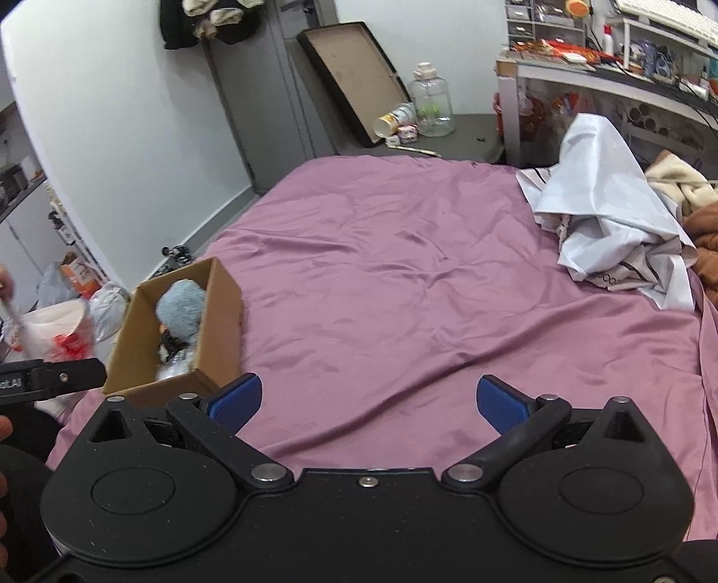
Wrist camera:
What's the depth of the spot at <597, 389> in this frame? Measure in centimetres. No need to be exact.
28 centimetres

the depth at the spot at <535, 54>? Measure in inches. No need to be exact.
22 inches

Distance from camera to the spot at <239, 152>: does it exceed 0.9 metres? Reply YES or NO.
YES

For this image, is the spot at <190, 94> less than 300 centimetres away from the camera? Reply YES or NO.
YES

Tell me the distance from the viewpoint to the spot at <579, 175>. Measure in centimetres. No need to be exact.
39 centimetres

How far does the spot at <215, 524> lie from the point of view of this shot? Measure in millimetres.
40 millimetres

